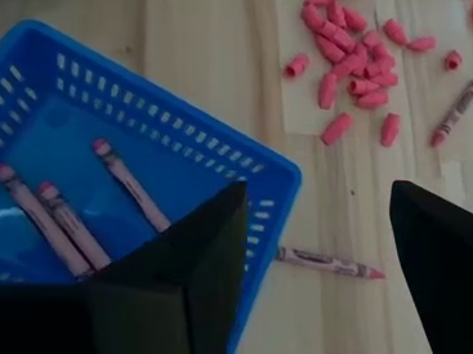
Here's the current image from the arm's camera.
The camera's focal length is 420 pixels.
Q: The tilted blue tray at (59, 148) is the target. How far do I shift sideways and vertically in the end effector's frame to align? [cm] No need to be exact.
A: 13 to the left, then 4 down
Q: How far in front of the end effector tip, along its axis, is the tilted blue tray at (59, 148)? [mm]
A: 111
